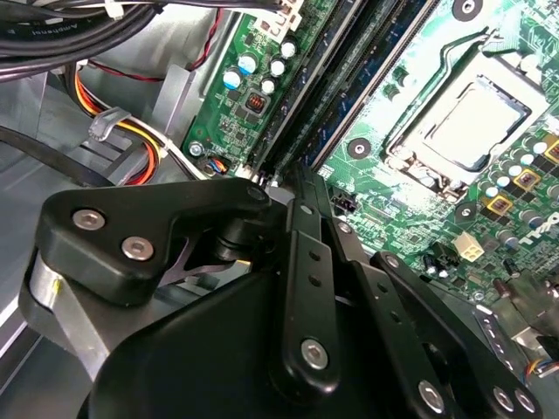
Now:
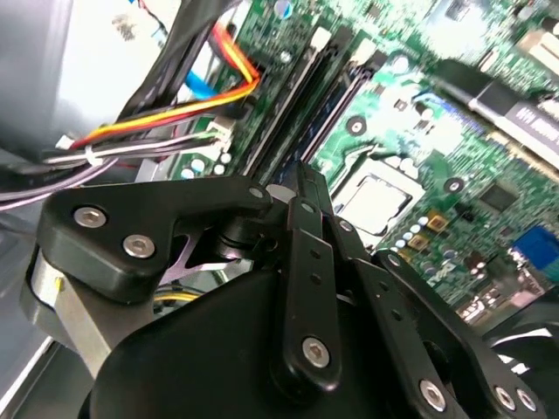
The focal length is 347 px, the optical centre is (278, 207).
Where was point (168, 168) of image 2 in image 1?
[202, 80]
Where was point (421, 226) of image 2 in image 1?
[535, 156]
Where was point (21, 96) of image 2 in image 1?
out of view
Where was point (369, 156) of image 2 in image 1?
[480, 51]
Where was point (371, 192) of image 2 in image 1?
[476, 105]
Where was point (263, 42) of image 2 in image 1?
out of view
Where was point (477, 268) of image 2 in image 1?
out of view
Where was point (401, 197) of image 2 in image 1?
[514, 114]
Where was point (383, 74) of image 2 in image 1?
out of view
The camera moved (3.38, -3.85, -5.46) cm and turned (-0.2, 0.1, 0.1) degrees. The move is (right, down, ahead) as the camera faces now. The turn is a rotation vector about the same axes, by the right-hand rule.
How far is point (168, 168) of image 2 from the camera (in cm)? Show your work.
Same point in image 1: (202, 80)
Lens distortion: small
Corrected for the turn = (202, 80) rotated by (0.2, -0.1, -0.1) degrees = (201, 79)
Shift in y = 79 - 168 = -89 px
Pixels from centre = 79 - 207 = -128 px
Depth = (focal length × move down - pixels from centre × move ahead) / shift = (347 × (-3.85) - (-128) × (-5.46)) / (-89) = (-1335.95 - 698.88) / (-89) = -2034.83 / (-89) = 22.9 cm
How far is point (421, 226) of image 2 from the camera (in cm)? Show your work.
Same point in image 1: (535, 156)
Lens distortion: small
Corrected for the turn = (535, 156) rotated by (0.2, -0.1, -0.1) degrees = (534, 154)
Shift in x = 534 - 421 = 113 px
Pixels from centre = 534 - 278 = 256 px
Depth = (focal length × move right - pixels from centre × move ahead) / shift = (347 × 3.38 - 256 × (-5.46)) / 113 = (1172.86 - (-1397.76)) / 113 = 2570.62 / 113 = 22.7 cm
